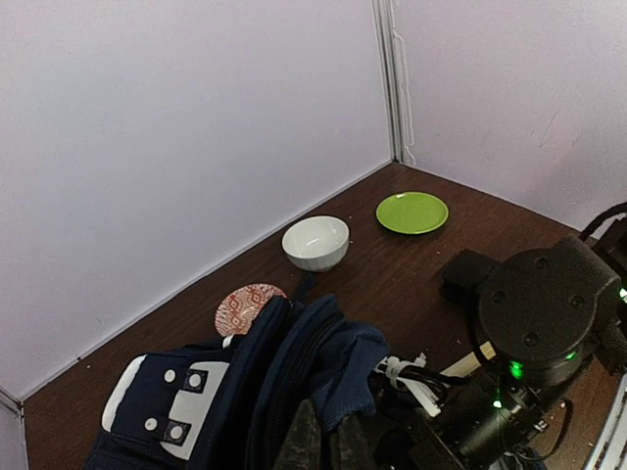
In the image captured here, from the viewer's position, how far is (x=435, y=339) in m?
0.45

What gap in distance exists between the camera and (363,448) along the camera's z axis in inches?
2.63

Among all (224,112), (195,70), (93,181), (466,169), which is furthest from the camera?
(466,169)

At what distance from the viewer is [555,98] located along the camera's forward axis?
1.678 ft

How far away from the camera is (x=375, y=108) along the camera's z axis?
2.711 feet

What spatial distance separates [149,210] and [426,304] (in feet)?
1.69

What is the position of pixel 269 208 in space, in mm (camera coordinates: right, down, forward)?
(-117, -83, 733)

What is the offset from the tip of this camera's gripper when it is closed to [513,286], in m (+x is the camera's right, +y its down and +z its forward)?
(0.086, -0.034, 0.039)

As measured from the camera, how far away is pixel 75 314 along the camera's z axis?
51.3 centimetres

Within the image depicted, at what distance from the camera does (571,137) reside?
1.730 ft

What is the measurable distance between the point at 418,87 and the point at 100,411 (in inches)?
39.60

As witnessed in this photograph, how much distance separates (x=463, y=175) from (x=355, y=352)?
0.84 metres

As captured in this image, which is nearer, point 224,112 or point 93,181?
point 93,181

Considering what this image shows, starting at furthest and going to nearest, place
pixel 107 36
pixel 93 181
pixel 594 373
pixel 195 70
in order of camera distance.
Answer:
pixel 195 70 → pixel 93 181 → pixel 107 36 → pixel 594 373

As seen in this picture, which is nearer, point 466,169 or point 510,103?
point 510,103

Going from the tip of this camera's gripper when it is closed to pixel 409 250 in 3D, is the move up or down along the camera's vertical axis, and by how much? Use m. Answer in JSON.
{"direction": "up", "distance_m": 0.043}

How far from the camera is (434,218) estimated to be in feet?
2.16

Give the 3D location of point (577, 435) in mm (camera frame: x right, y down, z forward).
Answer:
(320, 238, 278)

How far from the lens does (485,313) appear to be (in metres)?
0.13

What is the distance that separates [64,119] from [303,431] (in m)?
0.57

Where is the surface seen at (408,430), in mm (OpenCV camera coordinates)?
(50, 108, 168)

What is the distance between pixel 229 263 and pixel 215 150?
0.787 ft

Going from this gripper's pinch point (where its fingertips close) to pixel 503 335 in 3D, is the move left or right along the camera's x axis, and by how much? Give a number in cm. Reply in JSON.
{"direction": "right", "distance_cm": 7.6}

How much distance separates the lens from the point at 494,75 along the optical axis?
0.60 metres

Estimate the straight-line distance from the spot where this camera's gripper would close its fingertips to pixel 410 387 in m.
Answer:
0.14

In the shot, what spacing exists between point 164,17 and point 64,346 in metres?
0.65

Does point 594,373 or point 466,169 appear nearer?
point 594,373
